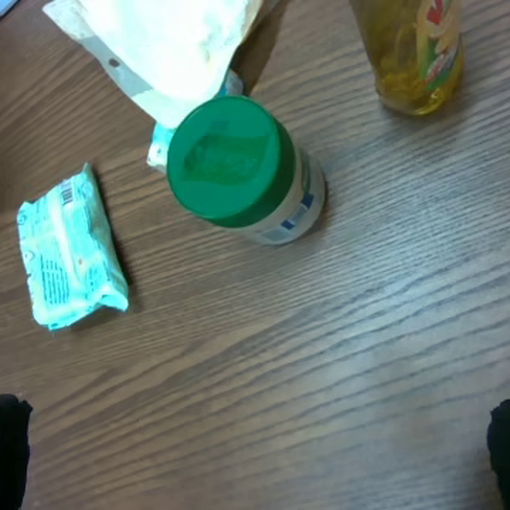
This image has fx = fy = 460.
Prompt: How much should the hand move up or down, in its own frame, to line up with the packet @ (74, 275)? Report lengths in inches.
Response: 3.3 inches down

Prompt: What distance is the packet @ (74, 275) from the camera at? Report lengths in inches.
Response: 13.4 inches

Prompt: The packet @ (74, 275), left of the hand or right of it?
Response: Left

